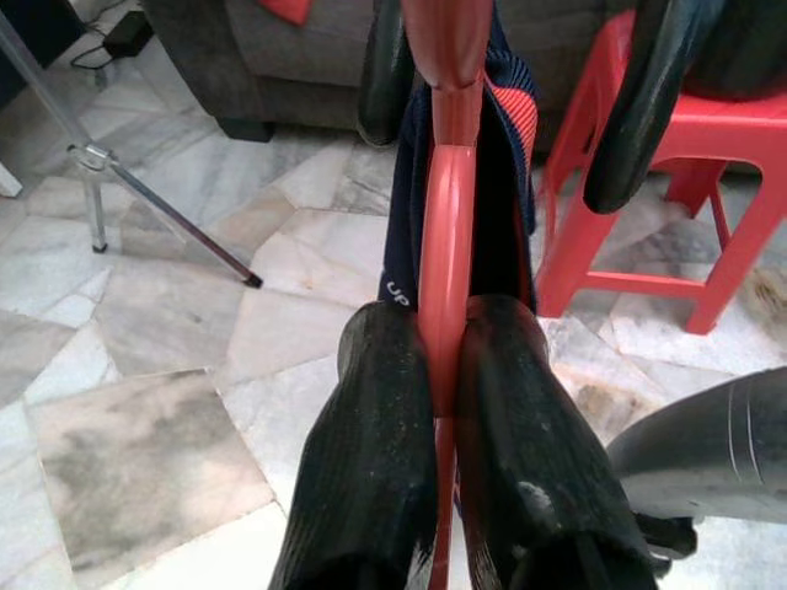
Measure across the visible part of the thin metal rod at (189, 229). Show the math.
Physical size: about 34.7 cm
Endpoints: (108, 163), (259, 286)
Size in the image = sqrt((259 - 108)^2 + (286 - 163)^2) = 195 px
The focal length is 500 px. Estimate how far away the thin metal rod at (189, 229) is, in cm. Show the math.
Distance = focal length * physical size / size in the image = 500 * 34.7 / 195 = 89.0 cm
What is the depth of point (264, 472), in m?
0.822
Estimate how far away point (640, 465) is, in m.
0.403
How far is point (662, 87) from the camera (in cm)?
11.9
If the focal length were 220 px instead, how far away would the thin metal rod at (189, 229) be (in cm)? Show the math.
Distance = focal length * physical size / size in the image = 220 * 34.7 / 195 = 39.1 cm
